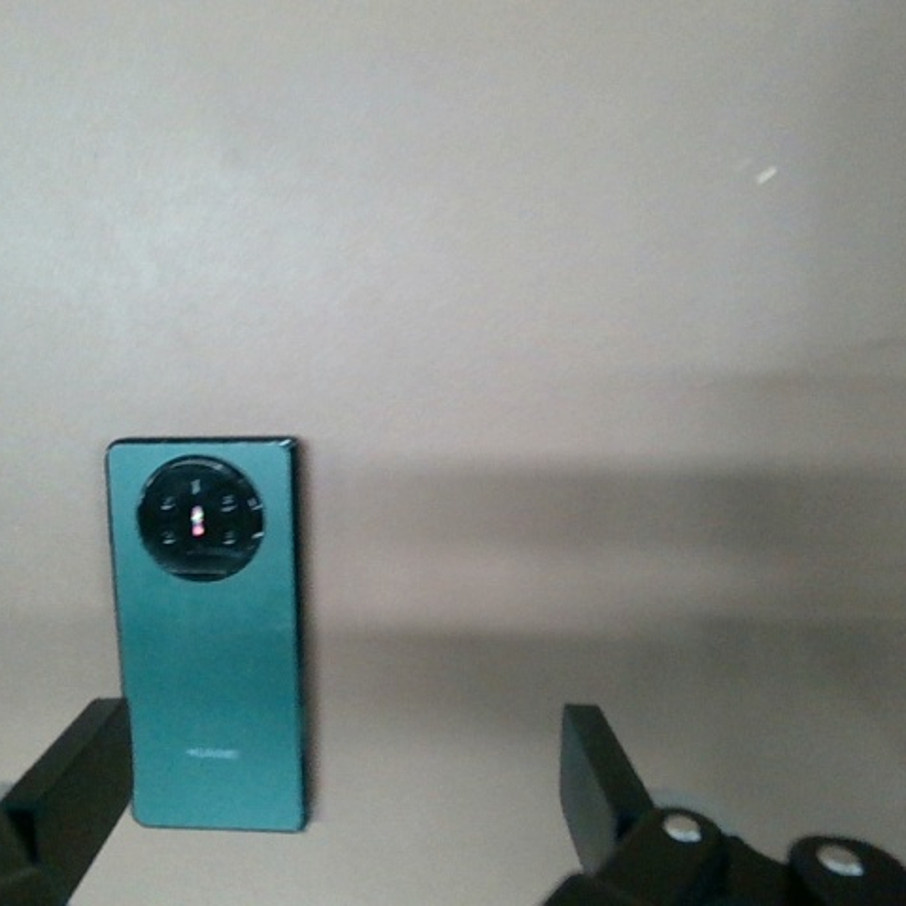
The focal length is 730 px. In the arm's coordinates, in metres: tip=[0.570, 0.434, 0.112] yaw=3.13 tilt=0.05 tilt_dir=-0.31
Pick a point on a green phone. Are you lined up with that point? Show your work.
Green phone: pixel (210, 633)
Going straight down, the gripper lands at: (385, 580)
Error right in the image ≈ -0.067 m
Error up in the image ≈ -0.019 m
Image right, in the arm's axes = (cos(yaw), sin(yaw)) = (cos(3.13), sin(3.13)) = (-1.000, 0.012)
Image up, in the arm's axes = (-sin(yaw), cos(yaw)) = (-0.012, -1.000)
Move = error right · image right + error up · image up = -0.067 · (-1.000, 0.012) + (-0.019) · (-0.012, -1.000) = (0.067, 0.018) m
Target = tip + move = (0.570, 0.434) + (0.067, 0.018) = (0.637, 0.452) m
Distance to move = √(0.067² + 0.018²) = 0.069 m
Lined up (within 0.02 m)? 0.069 ≥ 0.02, so no
